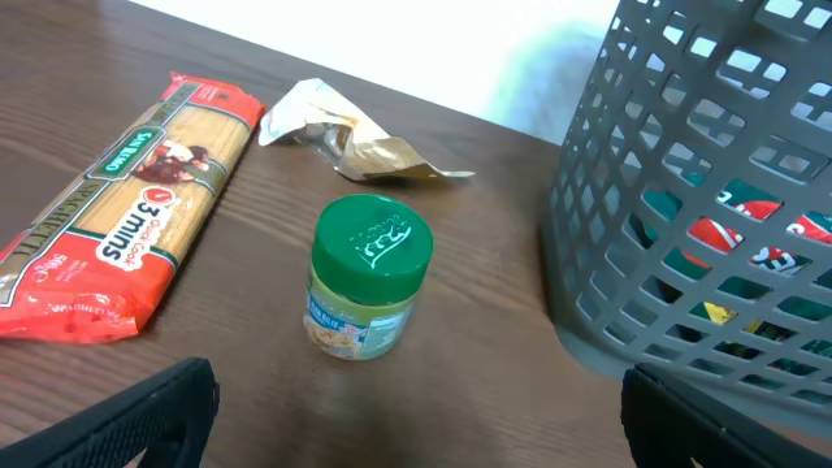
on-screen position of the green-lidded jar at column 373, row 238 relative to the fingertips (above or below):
above
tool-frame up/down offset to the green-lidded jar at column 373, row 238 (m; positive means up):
-0.030
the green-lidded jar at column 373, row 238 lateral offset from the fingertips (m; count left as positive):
+0.024
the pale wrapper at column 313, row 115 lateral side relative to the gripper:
left
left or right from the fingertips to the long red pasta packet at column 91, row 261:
left
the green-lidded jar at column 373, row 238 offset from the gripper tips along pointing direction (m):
0.132
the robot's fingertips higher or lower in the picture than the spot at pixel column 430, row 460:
higher
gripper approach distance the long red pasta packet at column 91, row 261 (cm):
13.1
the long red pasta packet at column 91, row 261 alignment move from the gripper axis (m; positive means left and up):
+0.182, -0.044
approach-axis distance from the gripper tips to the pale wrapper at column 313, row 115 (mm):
345
